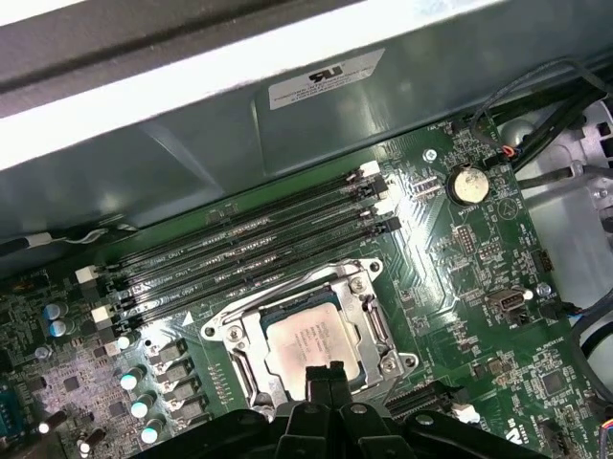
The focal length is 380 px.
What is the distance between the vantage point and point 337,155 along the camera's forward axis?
201mm

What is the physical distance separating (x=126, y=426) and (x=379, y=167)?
0.627 ft

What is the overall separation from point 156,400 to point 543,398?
214 millimetres

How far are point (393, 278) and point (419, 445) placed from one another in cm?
11.3

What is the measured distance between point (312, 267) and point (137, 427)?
123 mm

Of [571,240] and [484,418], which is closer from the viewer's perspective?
[484,418]

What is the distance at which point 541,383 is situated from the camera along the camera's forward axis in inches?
8.43

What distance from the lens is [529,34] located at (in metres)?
0.128

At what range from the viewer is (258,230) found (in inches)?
7.90

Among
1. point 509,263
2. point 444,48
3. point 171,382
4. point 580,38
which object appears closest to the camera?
point 444,48

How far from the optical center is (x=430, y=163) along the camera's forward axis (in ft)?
0.697

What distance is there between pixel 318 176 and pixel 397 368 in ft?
0.366

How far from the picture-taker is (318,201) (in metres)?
0.204

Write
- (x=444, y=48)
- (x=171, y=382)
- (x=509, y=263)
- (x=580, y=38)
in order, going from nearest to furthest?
(x=444, y=48), (x=580, y=38), (x=171, y=382), (x=509, y=263)

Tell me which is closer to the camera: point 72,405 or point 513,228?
point 72,405

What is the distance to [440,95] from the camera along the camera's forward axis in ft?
0.521

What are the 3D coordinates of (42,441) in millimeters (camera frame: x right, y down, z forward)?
(-127, 101, 183)

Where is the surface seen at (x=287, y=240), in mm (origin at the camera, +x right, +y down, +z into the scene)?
(-9, 4, 202)

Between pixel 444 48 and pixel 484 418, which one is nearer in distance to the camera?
pixel 444 48

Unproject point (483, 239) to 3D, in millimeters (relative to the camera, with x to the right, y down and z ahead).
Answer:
(101, 3, 214)

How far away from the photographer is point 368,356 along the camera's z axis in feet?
0.653

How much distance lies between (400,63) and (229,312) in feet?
0.477

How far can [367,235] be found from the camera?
0.203m
